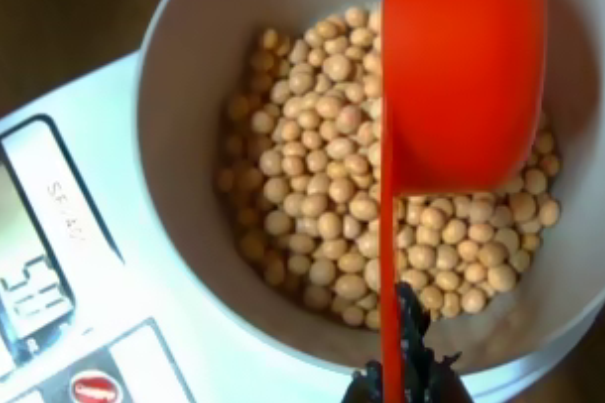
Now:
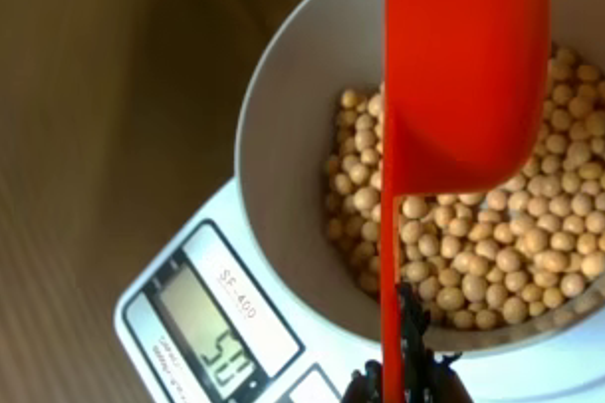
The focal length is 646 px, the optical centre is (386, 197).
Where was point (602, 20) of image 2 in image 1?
[569, 44]
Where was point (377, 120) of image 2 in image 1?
[297, 71]
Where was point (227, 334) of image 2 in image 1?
[41, 260]
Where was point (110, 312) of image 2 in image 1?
out of view
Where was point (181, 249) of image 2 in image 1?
out of view
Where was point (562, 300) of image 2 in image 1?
[454, 316]
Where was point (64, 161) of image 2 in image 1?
out of view
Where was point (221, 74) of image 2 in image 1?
out of view
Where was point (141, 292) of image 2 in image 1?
out of view
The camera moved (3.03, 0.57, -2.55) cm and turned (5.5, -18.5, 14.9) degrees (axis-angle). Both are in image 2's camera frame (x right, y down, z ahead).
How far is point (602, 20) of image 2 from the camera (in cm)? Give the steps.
In image 1: (569, 44)
Lens distortion: small
With the camera's turn undone = (569, 44) rotated by (-5.5, 18.5, -14.9) degrees = (769, 14)
Parallax in x = 769 - 602 = 167 px
Pixels from centre = 769 - 386 = 383 px
Depth = (focal length × move right - pixels from centre × move ahead) / parallax = (646 × 3.03 - 383 × (-2.55)) / 167 = (1957.38 - (-976.65)) / 167 = 2934.03 / 167 = 17.6 cm
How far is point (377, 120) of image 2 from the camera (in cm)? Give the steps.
In image 1: (297, 71)
Lens distortion: small
With the camera's turn undone = (297, 71) rotated by (-5.5, 18.5, -14.9) degrees = (484, 134)
Parallax in x = 484 - 377 = 107 px
Pixels from centre = 484 - 386 = 98 px
Depth = (focal length × move right - pixels from centre × move ahead) / parallax = (646 × 3.03 - 98 × (-2.55)) / 107 = (1957.38 - (-249.9)) / 107 = 2207.28 / 107 = 20.6 cm
